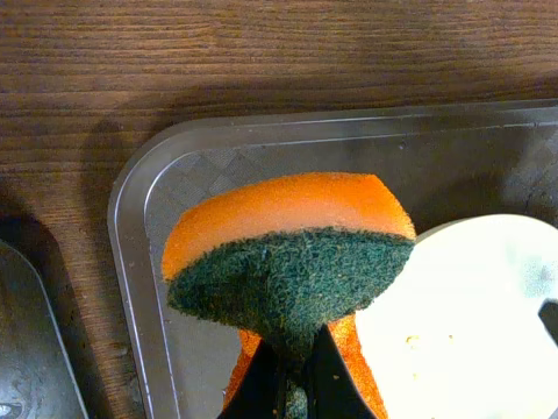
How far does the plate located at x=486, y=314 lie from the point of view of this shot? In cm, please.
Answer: Close to 24.2 cm.
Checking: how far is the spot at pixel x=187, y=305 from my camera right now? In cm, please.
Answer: It's roughly 8.0 cm from the lens.
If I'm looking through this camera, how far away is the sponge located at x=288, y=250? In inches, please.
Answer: 2.9 in from the camera.
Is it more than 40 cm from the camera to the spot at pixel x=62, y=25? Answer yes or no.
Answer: no
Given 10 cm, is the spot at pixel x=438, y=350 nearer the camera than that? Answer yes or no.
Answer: no
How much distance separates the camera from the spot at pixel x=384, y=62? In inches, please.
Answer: About 7.7 in from the camera.
